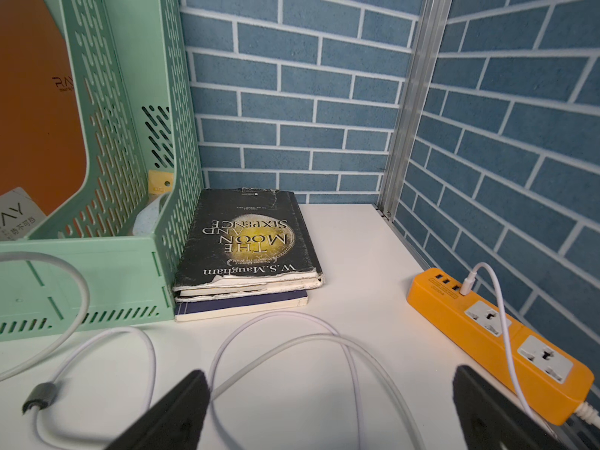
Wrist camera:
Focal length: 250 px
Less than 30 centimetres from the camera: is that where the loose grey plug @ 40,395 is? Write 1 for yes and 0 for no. 1
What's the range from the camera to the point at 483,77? 33.2 centimetres.
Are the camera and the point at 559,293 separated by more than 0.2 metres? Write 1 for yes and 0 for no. 1
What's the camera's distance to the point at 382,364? 23.1 centimetres.
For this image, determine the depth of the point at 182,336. 24.6 centimetres.
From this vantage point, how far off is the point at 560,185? 23.8 centimetres.
